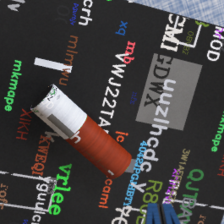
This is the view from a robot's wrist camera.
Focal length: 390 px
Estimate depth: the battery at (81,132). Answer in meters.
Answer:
About 0.237 m.
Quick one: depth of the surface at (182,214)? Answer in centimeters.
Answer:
29.1 cm or so.
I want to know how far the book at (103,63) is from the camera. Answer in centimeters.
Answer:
Depth: 25.1 cm.
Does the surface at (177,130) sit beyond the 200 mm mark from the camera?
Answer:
Yes.
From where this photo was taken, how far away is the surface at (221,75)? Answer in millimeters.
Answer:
Roughly 272 mm.
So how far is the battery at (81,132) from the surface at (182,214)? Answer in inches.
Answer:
They're about 4.3 in apart.
